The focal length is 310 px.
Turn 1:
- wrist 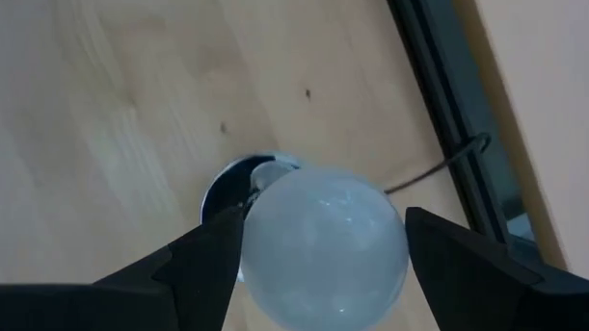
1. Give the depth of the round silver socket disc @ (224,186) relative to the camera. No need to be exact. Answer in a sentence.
The camera depth at the round silver socket disc @ (224,186) is 23 centimetres.
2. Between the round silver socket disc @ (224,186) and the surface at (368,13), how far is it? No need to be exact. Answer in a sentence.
Taking depth into account, the surface at (368,13) and the round silver socket disc @ (224,186) are 17 centimetres apart.
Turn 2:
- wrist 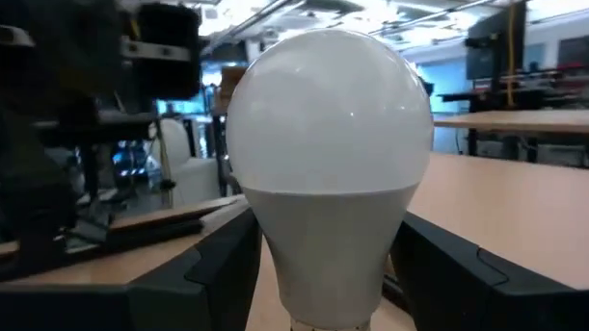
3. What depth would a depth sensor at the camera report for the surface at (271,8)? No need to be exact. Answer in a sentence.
The distance between the lens and the surface at (271,8) is 418 centimetres.
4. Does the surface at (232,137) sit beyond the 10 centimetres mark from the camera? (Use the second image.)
no
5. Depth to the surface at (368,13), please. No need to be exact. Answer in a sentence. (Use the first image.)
The surface at (368,13) is at a depth of 24 centimetres.
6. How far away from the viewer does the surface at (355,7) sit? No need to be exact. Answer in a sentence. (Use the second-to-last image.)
The camera depth at the surface at (355,7) is 24 centimetres.
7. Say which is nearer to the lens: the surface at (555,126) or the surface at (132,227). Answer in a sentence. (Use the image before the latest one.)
Between the surface at (555,126) and the surface at (132,227), the one that comes first in depth is the surface at (132,227).
